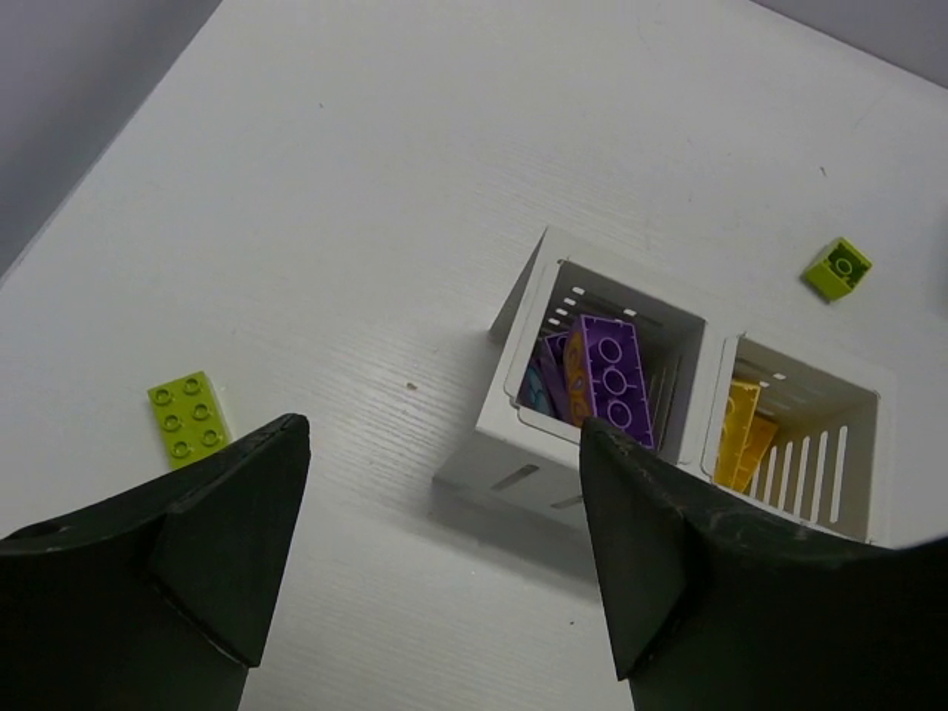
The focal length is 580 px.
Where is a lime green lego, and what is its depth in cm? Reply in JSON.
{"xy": [193, 428], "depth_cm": 32.3}
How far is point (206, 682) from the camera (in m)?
0.093
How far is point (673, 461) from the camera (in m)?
0.247
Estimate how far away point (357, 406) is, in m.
0.361
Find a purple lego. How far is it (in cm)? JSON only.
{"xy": [600, 362], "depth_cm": 27.4}
